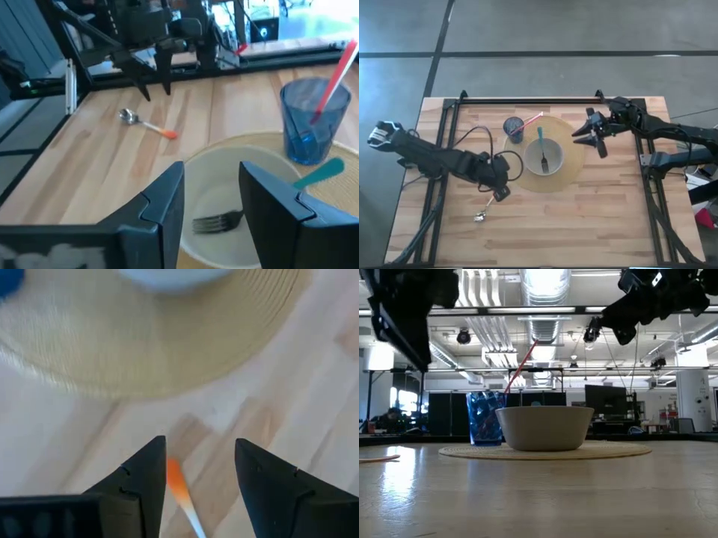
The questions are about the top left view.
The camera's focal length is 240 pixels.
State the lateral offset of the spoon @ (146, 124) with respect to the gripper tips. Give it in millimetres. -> Left 117 mm
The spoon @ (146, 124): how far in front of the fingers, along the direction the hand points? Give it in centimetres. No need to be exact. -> 42 cm
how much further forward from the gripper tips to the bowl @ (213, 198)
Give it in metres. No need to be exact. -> 0.21 m
